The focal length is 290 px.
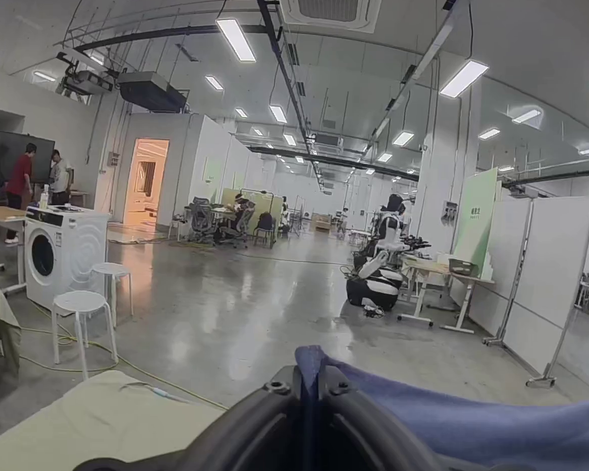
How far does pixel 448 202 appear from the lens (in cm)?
526.4

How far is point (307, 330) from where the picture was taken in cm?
280.2

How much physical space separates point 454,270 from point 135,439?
3605mm

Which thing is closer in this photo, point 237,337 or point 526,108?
point 237,337

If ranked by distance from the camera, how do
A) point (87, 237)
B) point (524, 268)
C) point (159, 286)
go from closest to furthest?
point (87, 237)
point (524, 268)
point (159, 286)

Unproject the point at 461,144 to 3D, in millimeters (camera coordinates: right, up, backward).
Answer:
(3503, 1966, -5237)

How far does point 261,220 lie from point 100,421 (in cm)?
667.7

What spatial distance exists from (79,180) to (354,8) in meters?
6.838

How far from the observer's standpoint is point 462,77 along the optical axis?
3241 millimetres

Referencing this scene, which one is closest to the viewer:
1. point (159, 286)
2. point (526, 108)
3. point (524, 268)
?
point (524, 268)

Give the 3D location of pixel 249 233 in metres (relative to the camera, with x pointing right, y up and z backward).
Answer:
(-1.132, 0.060, -7.178)

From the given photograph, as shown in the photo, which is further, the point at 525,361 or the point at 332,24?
the point at 332,24

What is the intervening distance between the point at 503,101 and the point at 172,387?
322.19 inches

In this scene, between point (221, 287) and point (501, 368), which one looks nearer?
point (501, 368)

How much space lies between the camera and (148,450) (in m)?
0.554

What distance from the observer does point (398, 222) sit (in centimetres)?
366.5

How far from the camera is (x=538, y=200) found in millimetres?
2412

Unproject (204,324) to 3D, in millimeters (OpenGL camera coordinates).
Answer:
(-843, -820, -2510)

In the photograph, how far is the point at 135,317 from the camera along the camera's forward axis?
7.492 feet

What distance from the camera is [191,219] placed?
6.095 metres

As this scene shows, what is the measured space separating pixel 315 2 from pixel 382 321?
371.7 centimetres

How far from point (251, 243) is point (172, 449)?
256.54 inches

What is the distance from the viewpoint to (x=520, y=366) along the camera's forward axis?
216.3cm
